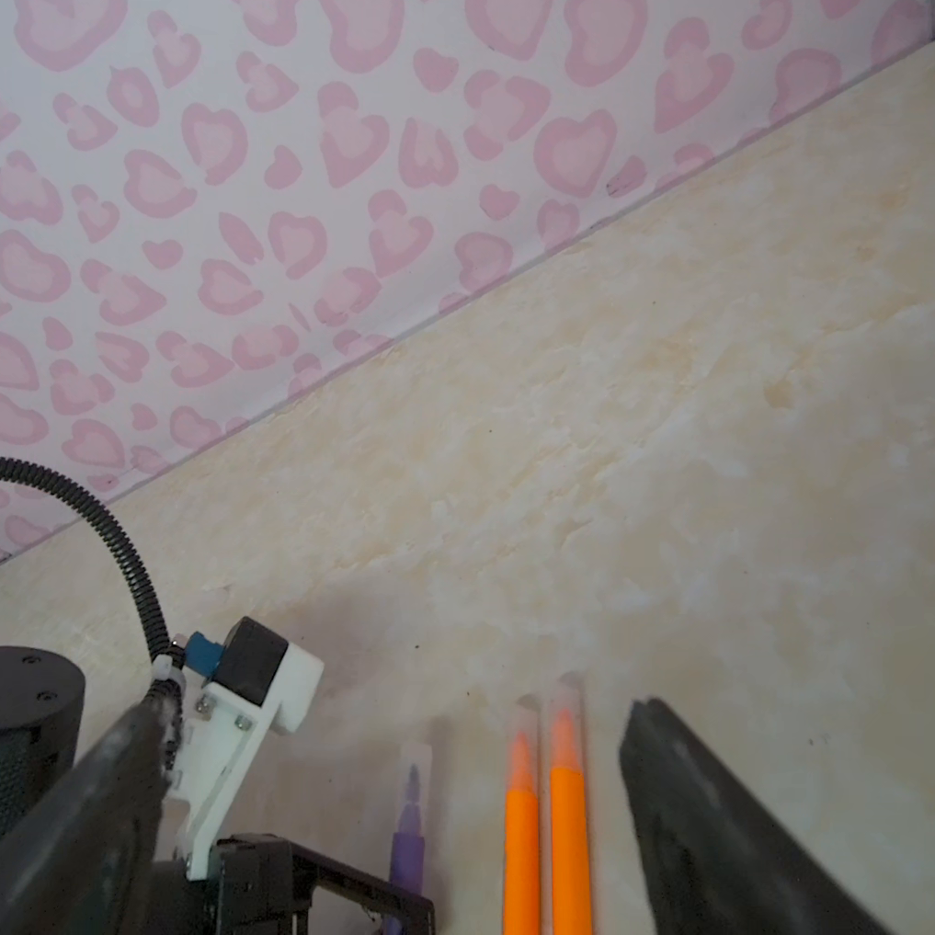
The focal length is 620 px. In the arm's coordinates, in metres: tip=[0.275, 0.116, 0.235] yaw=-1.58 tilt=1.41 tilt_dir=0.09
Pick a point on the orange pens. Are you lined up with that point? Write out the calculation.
Orange pens: pixel (519, 835)
Where the gripper would land if lowered straight down: below the picture
Gap right in the picture ≈ -0.068 m
Gap up in the picture ≈ 0.059 m
Picture right, in the arm's axes = (cos(yaw), sin(yaw)) = (cos(-1.58), sin(-1.58)) = (-0.009, -1.000)
Picture up, in the arm's axes = (-sin(yaw), cos(yaw)) = (1.000, -0.009)
Move = gap right × picture right + gap up × picture up = -0.068 × (-0.009, -1.000) + 0.059 × (1.000, -0.009) = (0.060, 0.067) m
Goal = tip + move = (0.275, 0.116) + (0.060, 0.067) = (0.335, 0.183) m
Length of the move = √(0.060² + 0.067²) = 0.090 m
Lined up (within 0.02 m)? 0.090 ≥ 0.02, so no
